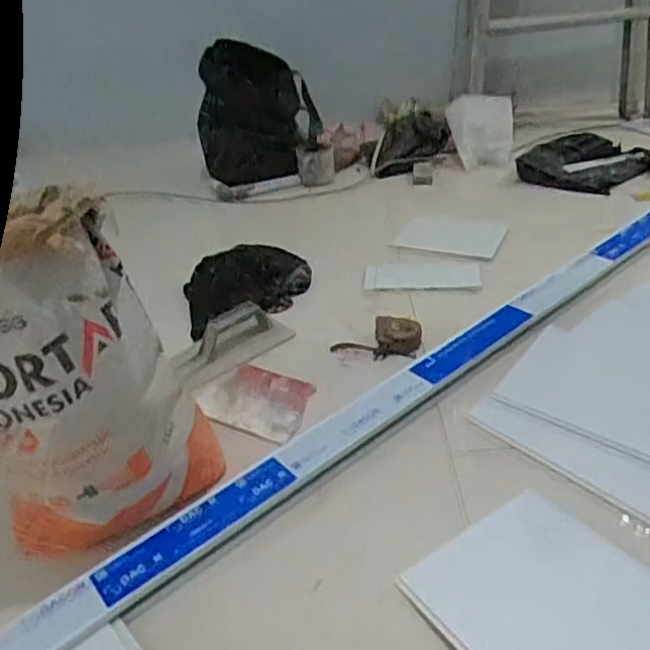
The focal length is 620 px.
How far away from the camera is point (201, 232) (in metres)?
1.555

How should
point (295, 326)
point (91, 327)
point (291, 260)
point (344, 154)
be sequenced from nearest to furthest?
1. point (91, 327)
2. point (295, 326)
3. point (291, 260)
4. point (344, 154)

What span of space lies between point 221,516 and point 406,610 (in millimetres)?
224

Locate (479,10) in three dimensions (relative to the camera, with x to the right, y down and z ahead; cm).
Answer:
(37.3, -75.6, 148.3)

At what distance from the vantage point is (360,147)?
1.759 metres

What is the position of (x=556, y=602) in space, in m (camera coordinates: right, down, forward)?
(0.222, 0.265, 0.590)

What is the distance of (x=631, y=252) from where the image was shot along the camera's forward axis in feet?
3.706

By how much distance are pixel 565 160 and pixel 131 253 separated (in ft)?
3.638

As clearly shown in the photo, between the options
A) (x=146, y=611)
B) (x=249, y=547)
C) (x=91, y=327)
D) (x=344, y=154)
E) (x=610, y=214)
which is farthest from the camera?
(x=344, y=154)

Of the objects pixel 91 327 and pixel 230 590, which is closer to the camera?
pixel 91 327

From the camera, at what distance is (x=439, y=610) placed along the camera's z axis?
1.987 ft

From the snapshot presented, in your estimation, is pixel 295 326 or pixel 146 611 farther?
pixel 295 326

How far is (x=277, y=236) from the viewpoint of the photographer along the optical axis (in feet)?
5.031

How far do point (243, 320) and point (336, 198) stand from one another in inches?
24.61

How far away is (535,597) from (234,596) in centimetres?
29.9

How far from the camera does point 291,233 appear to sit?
151.3 cm

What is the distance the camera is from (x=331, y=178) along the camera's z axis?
61.82 inches

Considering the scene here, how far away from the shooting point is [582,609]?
1.910 feet

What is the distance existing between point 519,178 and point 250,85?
702 mm

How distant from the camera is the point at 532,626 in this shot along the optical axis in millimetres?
573

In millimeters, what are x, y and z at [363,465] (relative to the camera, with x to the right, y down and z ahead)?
(50, 180, 789)

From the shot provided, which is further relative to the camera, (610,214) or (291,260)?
(610,214)

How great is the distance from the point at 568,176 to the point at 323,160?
1.953 ft
